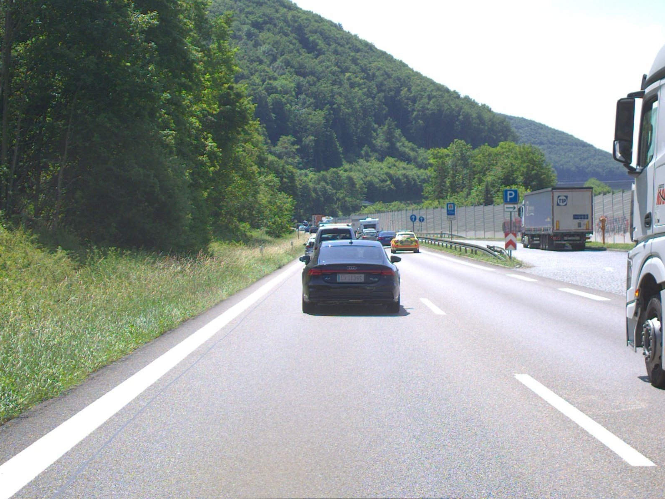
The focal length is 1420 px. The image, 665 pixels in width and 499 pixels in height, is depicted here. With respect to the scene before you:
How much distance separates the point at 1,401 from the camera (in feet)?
36.6

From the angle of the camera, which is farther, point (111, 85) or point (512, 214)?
point (512, 214)

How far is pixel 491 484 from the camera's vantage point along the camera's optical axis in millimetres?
8740

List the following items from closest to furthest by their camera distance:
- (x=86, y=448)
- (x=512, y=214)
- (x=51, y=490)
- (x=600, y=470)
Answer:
(x=51, y=490) < (x=600, y=470) < (x=86, y=448) < (x=512, y=214)

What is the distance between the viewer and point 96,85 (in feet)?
156

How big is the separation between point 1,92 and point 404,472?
144 feet

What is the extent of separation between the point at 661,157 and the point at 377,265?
463 inches

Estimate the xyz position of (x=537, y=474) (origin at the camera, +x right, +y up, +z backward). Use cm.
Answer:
(130, -142, -904)

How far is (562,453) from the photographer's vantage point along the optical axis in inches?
391

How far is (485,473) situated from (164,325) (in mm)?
12406

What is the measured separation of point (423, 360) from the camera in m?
17.2

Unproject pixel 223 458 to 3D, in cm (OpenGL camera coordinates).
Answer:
(-75, -142, -980)

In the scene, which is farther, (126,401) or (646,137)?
(646,137)

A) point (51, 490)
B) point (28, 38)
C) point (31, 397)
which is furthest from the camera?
point (28, 38)

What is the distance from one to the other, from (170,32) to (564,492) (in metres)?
47.0

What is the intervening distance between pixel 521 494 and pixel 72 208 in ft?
129

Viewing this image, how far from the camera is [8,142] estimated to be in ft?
150

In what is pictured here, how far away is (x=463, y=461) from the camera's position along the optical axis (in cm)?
959

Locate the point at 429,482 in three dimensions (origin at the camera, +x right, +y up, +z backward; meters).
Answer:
(0.60, -1.43, -8.78)

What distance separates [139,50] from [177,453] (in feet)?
123

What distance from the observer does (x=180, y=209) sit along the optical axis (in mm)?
47717

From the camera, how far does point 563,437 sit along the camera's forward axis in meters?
10.8

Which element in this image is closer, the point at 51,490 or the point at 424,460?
the point at 51,490
